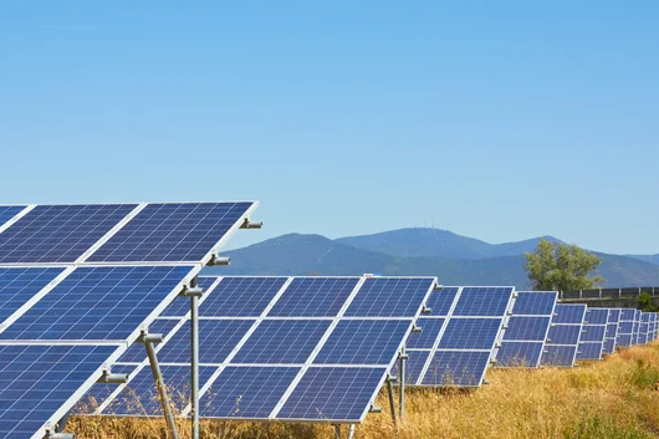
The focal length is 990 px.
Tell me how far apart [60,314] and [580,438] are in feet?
23.6

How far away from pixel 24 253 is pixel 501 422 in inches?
282

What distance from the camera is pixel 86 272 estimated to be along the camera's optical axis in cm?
1116

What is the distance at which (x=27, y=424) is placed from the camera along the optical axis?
823 cm

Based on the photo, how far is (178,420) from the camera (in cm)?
1353

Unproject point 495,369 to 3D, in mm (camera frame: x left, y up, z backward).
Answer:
(-4466, -4049, -26728)

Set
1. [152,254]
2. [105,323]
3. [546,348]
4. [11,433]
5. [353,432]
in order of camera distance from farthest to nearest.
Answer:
[546,348] > [353,432] > [152,254] > [105,323] > [11,433]

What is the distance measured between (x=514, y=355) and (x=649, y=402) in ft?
31.8

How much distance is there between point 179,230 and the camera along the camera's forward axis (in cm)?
1204

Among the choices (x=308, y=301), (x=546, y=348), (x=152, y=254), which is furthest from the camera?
(x=546, y=348)

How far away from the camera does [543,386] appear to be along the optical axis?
23.2m

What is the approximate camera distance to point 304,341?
50.6 feet

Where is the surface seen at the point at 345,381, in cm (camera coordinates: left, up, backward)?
(-22, -226, -1384)

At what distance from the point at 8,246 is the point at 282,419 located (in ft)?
13.7

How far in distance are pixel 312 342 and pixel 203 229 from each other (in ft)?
13.6

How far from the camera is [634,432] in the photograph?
561 inches

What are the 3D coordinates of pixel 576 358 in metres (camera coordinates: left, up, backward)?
(-8.64, -4.88, -34.83)

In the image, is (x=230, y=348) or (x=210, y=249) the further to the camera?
(x=230, y=348)

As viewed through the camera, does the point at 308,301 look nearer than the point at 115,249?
No

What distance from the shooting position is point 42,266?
11361 mm

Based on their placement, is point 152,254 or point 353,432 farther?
point 353,432

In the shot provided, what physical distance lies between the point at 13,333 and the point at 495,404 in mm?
9749

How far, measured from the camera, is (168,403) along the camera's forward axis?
1048cm
